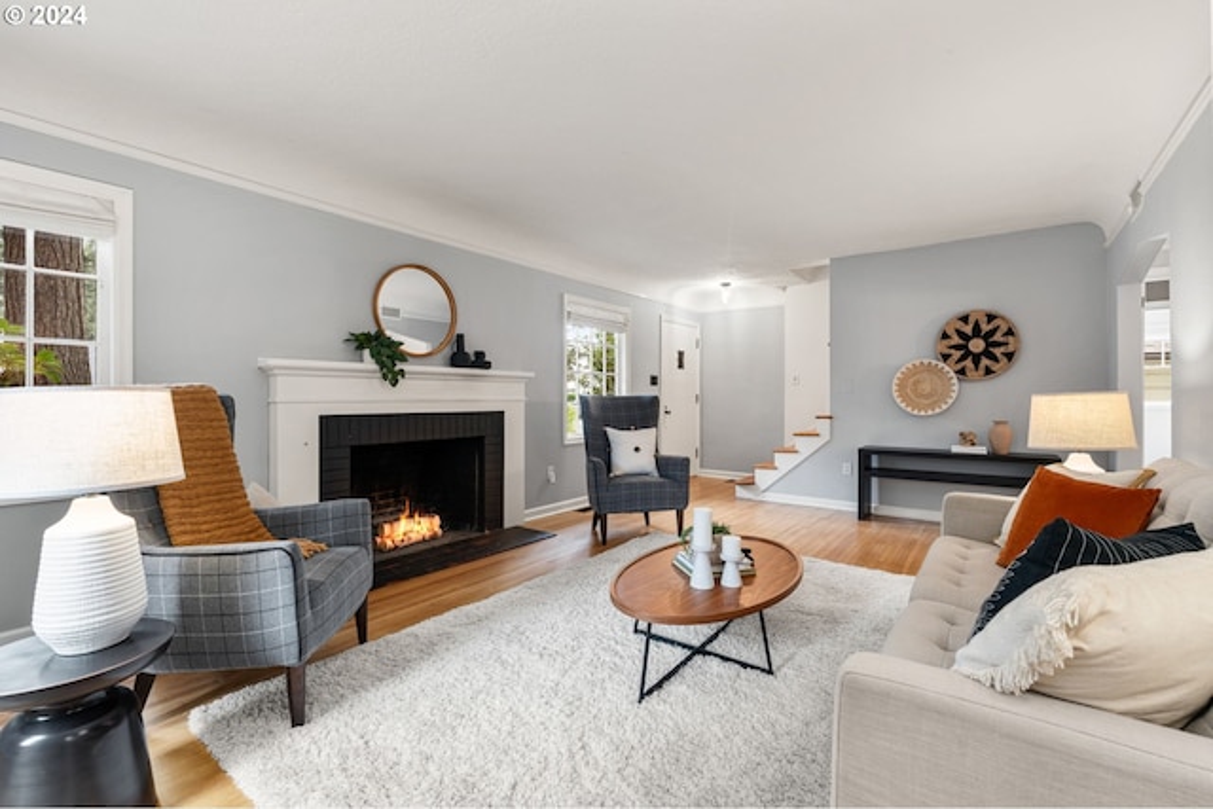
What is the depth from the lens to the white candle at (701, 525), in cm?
216.2
